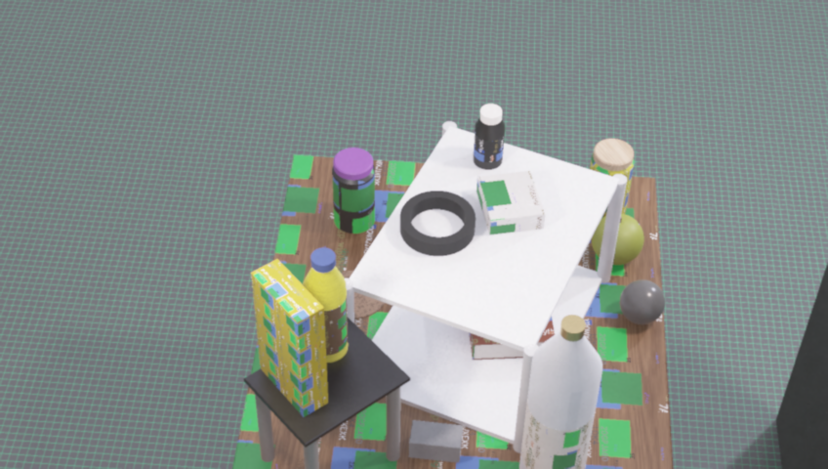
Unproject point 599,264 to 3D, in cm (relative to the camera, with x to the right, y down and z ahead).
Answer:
(28.2, 4.5, 217.7)

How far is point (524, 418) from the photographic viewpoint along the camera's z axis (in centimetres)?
191.6

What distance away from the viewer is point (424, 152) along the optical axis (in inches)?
131.32

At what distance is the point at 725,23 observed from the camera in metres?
3.694

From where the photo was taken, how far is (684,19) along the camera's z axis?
3.706 meters

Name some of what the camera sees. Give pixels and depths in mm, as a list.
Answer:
- box [290,337]: 1705 mm
- ball [641,302]: 2091 mm

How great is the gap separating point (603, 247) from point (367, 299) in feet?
1.192

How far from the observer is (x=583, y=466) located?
74.85 inches

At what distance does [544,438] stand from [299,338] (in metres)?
0.363

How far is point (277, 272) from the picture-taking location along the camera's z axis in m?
1.717

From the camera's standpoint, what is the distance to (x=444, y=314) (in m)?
1.868

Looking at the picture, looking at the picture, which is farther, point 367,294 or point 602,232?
point 602,232

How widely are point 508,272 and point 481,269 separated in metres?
0.036

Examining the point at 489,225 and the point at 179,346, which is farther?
the point at 179,346

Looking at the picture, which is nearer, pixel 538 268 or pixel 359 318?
pixel 538 268

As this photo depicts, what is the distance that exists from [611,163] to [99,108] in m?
1.637

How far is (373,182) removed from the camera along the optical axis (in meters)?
2.201

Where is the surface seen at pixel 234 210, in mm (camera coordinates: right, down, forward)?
(-400, -53, 3194)
